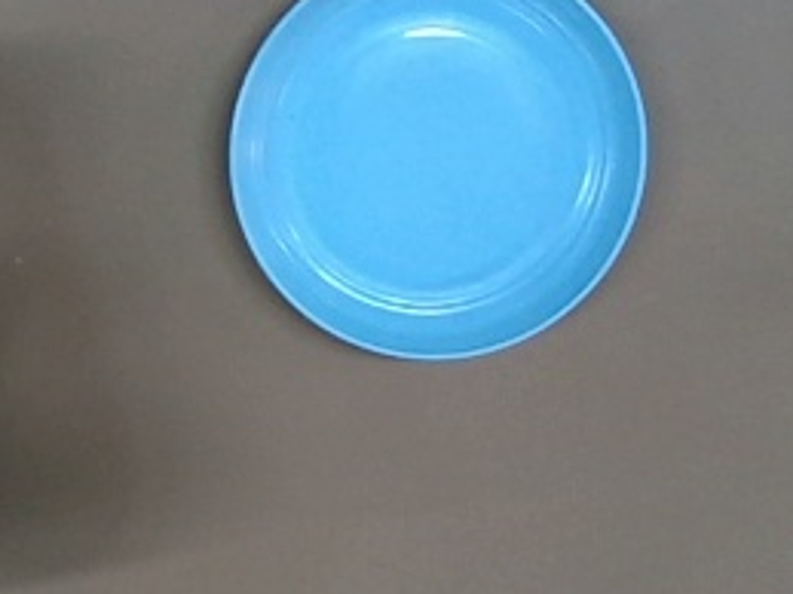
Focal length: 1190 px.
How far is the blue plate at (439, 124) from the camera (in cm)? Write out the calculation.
Real span ≈ 19.8 cm
Edge pixels: (231, 151), (644, 151)
Span in pixels = 644 - 231 = 413 px
Distance from the camera = focal length × real span / span in pixels = 1190 × 19.8 / 413 = 57.1 cm
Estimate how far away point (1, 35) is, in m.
0.57
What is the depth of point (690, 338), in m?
0.60
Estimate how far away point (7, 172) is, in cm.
58.2
